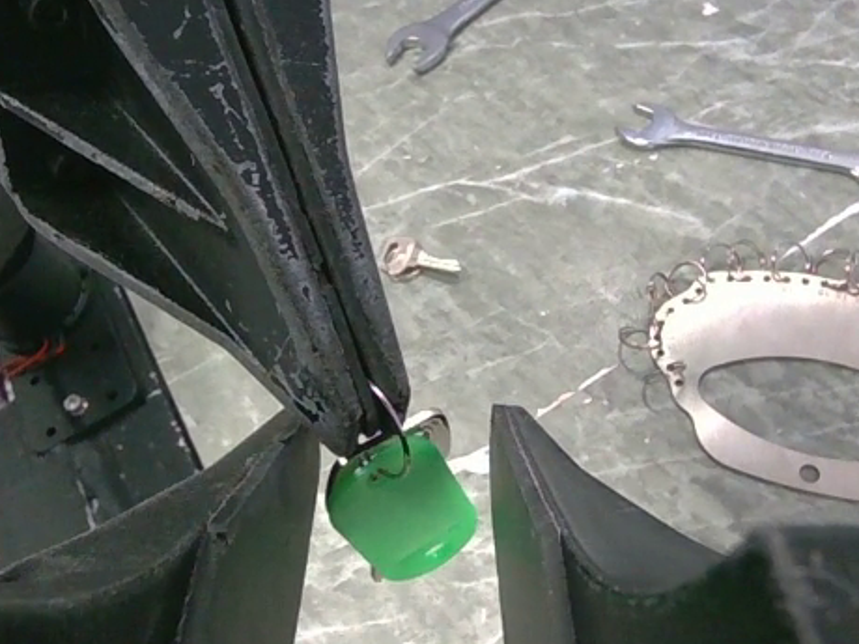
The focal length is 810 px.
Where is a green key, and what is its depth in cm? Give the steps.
Position in the image: (402, 512)
Edges: (347, 540), (455, 476)
Size in the image = sqrt((455 - 347)^2 + (540 - 476)^2) = 126 px
Actual size ≈ 2.1 cm
Depth = focal length * actual size / size in the image = 810 * 2.1 / 126 = 13.5 cm
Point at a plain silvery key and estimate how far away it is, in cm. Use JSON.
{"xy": [408, 260], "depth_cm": 48.8}
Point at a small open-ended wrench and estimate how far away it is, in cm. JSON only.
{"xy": [667, 133], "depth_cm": 50.2}
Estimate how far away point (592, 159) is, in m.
0.505
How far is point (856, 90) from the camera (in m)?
0.493
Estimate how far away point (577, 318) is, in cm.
45.0
